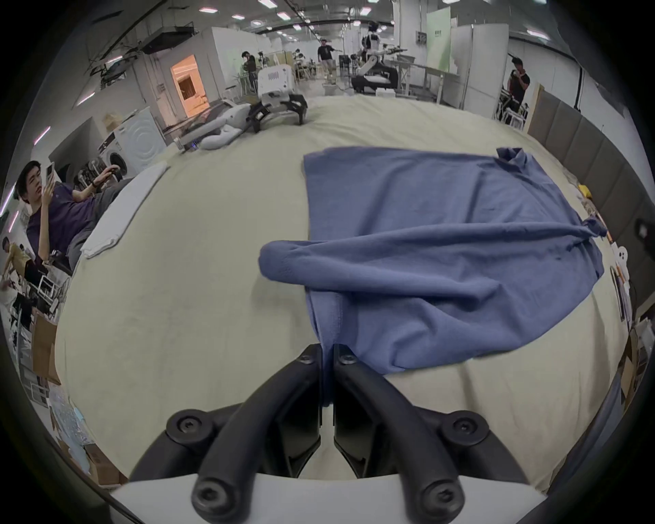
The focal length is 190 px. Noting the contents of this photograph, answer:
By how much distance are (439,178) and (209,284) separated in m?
0.355

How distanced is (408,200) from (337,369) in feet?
0.739

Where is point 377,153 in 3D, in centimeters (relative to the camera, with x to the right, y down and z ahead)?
(8.4, -18.5, 28.7)

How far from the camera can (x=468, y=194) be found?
0.226m

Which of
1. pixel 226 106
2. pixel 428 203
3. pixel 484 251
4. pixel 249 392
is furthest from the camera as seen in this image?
pixel 226 106

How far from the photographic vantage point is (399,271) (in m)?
0.167

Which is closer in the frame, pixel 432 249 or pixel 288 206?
pixel 432 249

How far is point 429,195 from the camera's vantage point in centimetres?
23.6

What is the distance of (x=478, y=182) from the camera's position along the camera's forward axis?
0.241 metres

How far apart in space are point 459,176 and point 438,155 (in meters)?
0.062

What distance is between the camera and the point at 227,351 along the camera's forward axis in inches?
6.31

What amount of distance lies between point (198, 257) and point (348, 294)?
0.674 ft

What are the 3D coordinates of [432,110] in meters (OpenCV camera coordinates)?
(0.441, -0.641, 0.566)

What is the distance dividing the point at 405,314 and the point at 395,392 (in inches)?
4.14

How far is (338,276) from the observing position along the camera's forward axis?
16.1cm

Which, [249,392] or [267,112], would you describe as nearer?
[249,392]

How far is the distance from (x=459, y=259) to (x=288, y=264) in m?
0.178

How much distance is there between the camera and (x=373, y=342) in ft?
0.492

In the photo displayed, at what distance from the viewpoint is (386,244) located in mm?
183

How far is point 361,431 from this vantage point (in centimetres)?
6.1

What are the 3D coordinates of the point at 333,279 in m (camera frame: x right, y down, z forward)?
(0.005, 0.014, 0.161)

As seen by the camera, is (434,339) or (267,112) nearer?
(434,339)

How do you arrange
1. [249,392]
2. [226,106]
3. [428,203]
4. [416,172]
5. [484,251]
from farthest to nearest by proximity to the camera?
1. [226,106]
2. [416,172]
3. [428,203]
4. [484,251]
5. [249,392]
